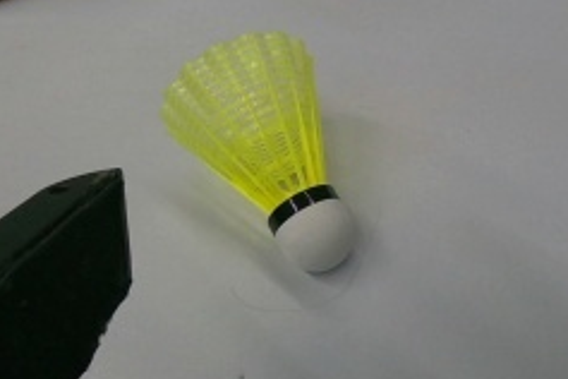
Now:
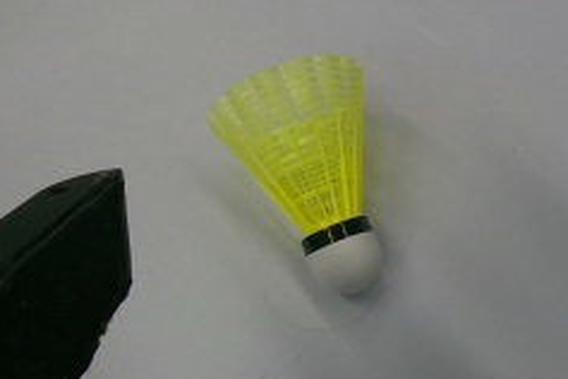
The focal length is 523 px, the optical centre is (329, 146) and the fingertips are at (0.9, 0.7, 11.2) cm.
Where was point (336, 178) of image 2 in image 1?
[299, 147]
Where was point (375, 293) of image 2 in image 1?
[348, 273]
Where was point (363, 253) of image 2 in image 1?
[333, 219]
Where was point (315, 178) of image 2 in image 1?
[276, 148]
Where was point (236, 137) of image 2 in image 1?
[192, 119]
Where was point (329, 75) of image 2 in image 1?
[281, 51]
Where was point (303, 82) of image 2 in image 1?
[256, 56]
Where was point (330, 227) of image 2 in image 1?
[295, 197]
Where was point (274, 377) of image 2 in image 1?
[250, 372]
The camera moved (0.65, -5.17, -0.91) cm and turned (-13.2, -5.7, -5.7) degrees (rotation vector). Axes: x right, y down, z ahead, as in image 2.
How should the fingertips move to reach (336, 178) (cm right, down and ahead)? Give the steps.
Same point in image 1: (299, 147)
Lens distortion: small
With the camera's turn undone = (299, 147) rotated by (13.2, 5.7, 5.7) degrees = (357, 24)
Parallax in y = 24 - 178 = -154 px
Pixels from centre = 24 - 146 = -122 px
Depth = (focal length · move down - pixels from centre · move ahead) / parallax = (523 · (-5.17) - (-122) · (-0.91)) / (-154) = (-2703.91 - 111.02) / (-154) = -2814.93 / (-154) = 18.3 cm
Right of the camera = (x - centre x) · depth / focal length = (336 - 329) · 18.3 / 523 = 0.2 cm
Down from the camera = (y - centre y) · depth / focal length = (178 - 146) · 18.3 / 523 = 1.1 cm
Offset = (right, down, depth) - fingertips = (0.2, 1.1, 18.3) - (0.9, 0.7, 11.2) = (-0.7, 0.4, 7.1) cm
If I closed now, would that point be between the fingertips? no
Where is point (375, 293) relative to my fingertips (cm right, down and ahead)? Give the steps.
Same point in image 1: (348, 273)
Lens distortion: small
With the camera's turn undone = (348, 273) rotated by (13.2, 5.7, 5.7) degrees = (393, 154)
Parallax in y = 154 - 293 = -139 px
Pixels from centre = 154 - 146 = 8 px
Depth = (focal length · move down - pixels from centre · move ahead) / parallax = (523 · (-5.17) - 8 · (-0.91)) / (-139) = (-2703.91 - (-7.28)) / (-139) = -2696.63 / (-139) = 19.4 cm
Right of the camera = (x - centre x) · depth / focal length = (375 - 329) · 19.4 / 523 = 1.7 cm
Down from the camera = (y - centre y) · depth / focal length = (293 - 146) · 19.4 / 523 = 5.5 cm
Offset = (right, down, depth) - fingertips = (1.7, 5.5, 19.4) - (0.9, 0.7, 11.2) = (0.8, 4.8, 8.2) cm
If I closed now, would that point be between the fingertips? no
